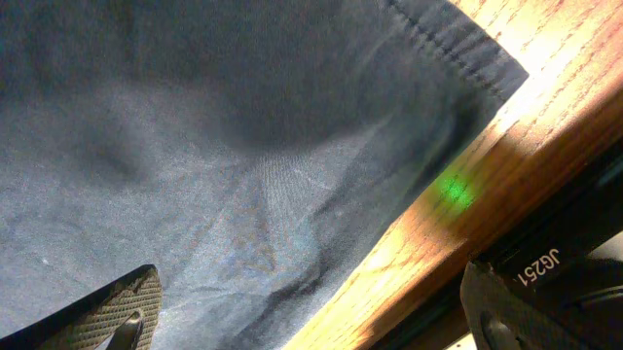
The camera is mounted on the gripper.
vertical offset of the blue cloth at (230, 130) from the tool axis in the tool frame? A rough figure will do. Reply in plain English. In the gripper's frame, the vertical correction needed to align with the blue cloth at (230, 130) is 0.04m up.
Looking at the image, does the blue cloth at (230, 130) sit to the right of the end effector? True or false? False.
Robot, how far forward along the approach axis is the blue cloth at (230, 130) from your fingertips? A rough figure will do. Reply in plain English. The blue cloth at (230, 130) lies ahead of the gripper tips, along the gripper axis, by 0.03m.
